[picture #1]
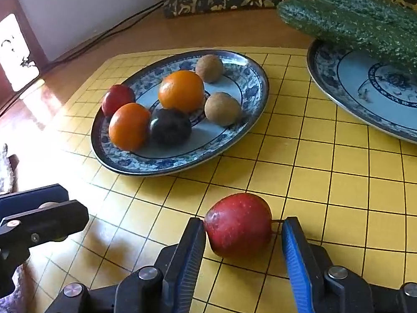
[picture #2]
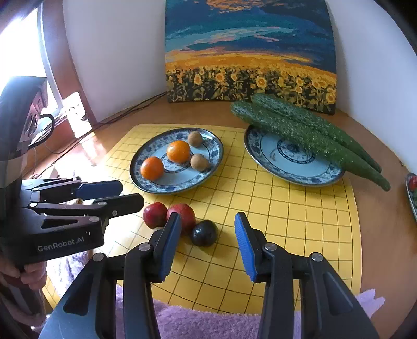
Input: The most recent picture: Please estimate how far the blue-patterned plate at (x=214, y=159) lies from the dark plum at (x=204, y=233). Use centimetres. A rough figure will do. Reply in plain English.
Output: That's roughly 12 centimeters.
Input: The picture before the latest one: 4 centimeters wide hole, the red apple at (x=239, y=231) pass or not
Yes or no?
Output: Yes
